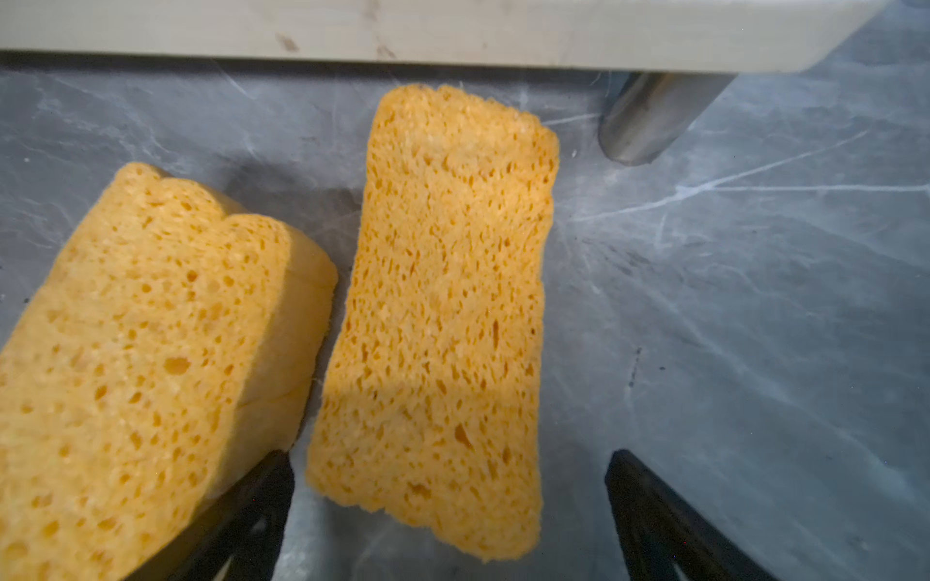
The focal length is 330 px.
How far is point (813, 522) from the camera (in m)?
0.100
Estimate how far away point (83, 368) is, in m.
0.082
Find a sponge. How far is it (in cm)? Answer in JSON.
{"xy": [424, 428], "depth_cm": 8.2}
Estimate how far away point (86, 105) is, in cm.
13.5
